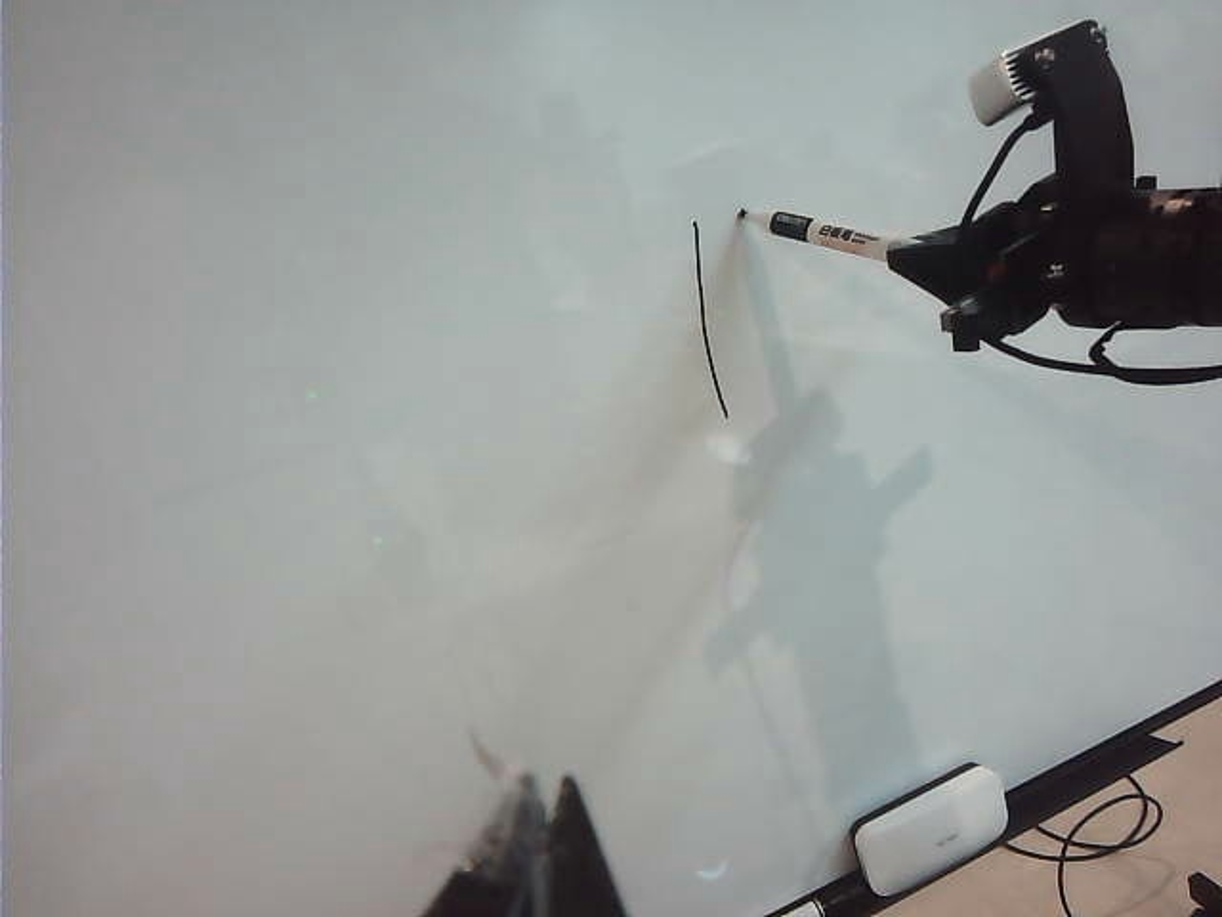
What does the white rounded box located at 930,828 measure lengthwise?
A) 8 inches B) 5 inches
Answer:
B
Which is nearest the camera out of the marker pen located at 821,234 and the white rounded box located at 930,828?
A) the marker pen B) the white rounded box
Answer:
A
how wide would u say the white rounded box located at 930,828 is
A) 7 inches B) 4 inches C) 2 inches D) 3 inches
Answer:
D
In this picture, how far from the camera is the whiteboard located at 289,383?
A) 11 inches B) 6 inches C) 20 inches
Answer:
C
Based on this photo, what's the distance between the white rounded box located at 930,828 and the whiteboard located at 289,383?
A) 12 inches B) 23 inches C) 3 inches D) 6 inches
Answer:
B
